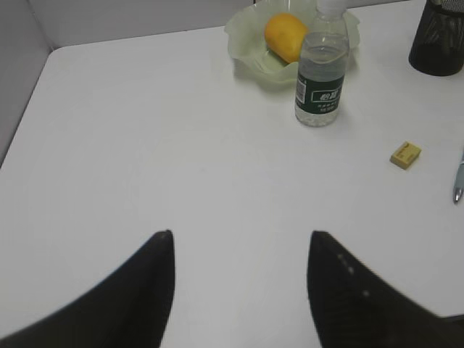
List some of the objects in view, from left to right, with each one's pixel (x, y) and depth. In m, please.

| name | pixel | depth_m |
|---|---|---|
| pale green bowl | [246, 44] | 0.598 |
| plastic water bottle | [324, 54] | 0.412 |
| yellow block | [408, 152] | 0.432 |
| black mesh pen holder | [437, 49] | 0.515 |
| pen | [459, 183] | 0.406 |

